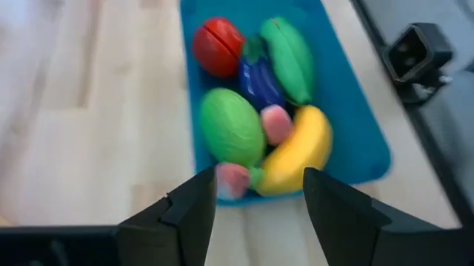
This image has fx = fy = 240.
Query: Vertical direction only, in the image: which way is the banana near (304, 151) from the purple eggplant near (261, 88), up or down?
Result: Down
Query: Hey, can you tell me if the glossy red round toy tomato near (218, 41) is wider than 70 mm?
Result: No
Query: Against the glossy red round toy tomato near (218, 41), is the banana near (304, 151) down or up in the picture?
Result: Down
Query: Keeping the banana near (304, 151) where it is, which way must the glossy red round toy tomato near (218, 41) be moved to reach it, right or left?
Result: Right
